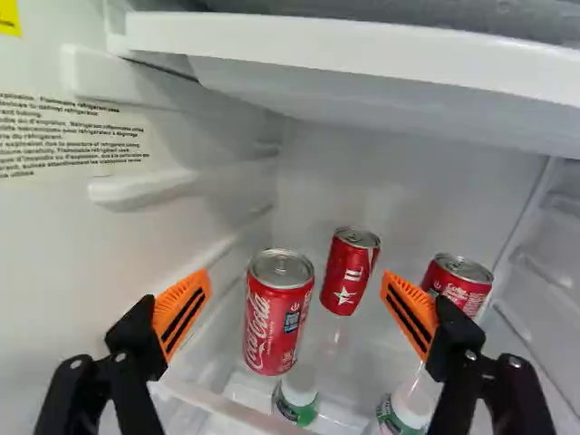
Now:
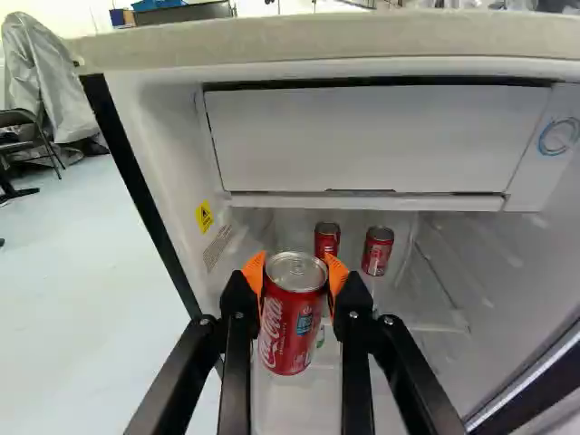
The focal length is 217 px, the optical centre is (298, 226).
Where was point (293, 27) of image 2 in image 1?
out of view
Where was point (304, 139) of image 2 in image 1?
out of view
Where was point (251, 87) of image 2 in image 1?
out of view
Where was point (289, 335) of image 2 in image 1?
moved
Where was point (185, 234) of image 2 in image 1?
out of view
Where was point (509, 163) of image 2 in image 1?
out of view
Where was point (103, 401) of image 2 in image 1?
out of view
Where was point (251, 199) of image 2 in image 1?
[177, 26]
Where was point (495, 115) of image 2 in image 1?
out of view
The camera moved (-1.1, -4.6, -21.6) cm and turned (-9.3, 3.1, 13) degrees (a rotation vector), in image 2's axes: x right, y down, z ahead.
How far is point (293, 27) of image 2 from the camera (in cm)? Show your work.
In image 1: out of view, so can't triangulate
Depth ≈ 11.8 cm
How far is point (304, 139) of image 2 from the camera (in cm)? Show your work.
In image 1: out of view, so can't triangulate
Depth ≈ 23.0 cm
